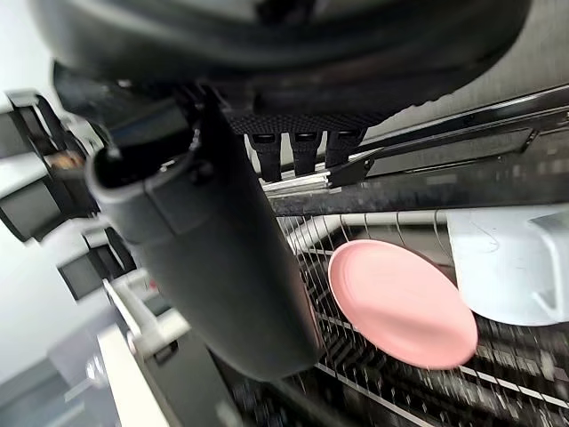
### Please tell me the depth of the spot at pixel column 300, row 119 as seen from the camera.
The camera is 66 millimeters from the spot at pixel column 300, row 119.

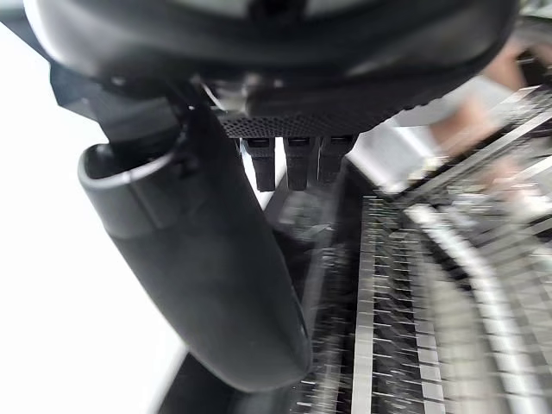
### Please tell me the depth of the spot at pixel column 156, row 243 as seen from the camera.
The camera is 54 millimeters from the spot at pixel column 156, row 243.

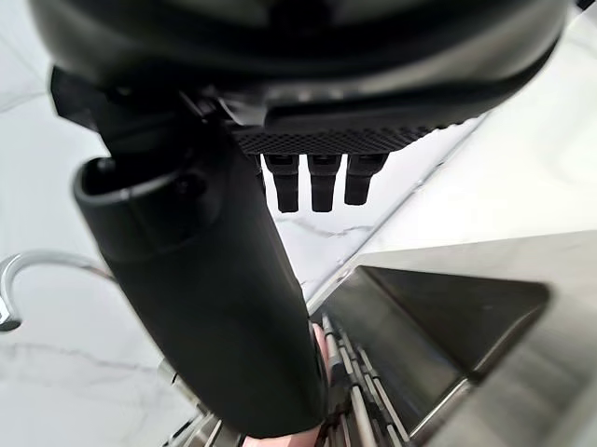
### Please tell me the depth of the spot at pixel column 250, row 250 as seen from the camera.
The camera is 60 millimeters from the spot at pixel column 250, row 250.

